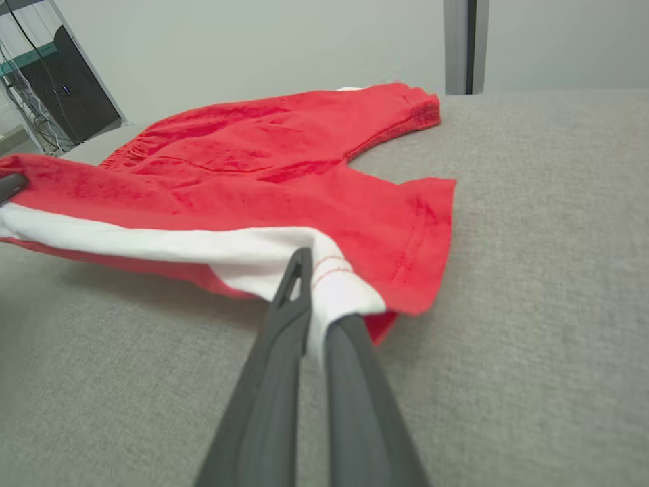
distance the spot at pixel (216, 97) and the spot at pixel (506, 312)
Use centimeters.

About 87.1 cm.

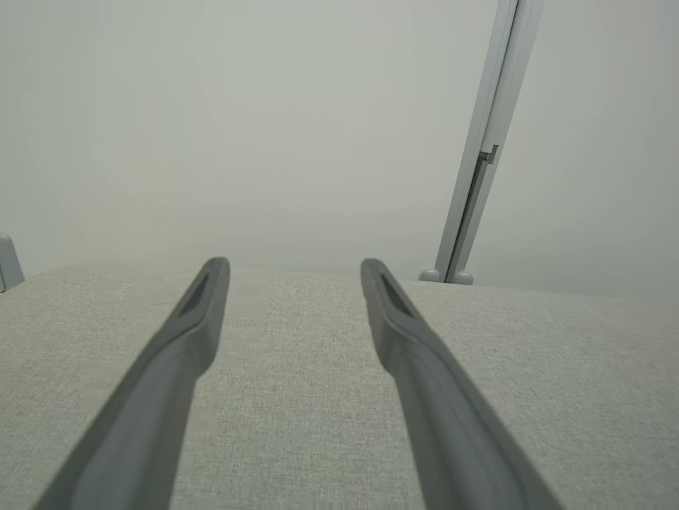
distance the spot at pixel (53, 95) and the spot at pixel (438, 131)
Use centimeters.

About 73.8 cm.

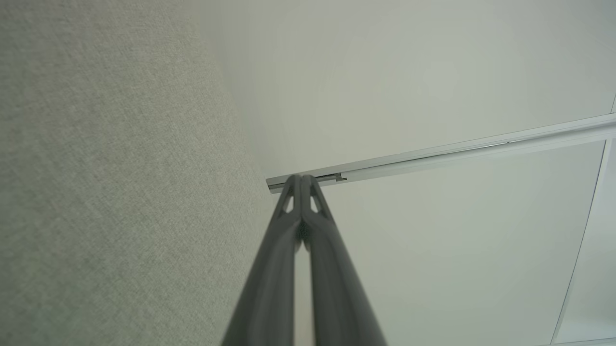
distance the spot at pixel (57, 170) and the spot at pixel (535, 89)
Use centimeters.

About 89.8 cm.

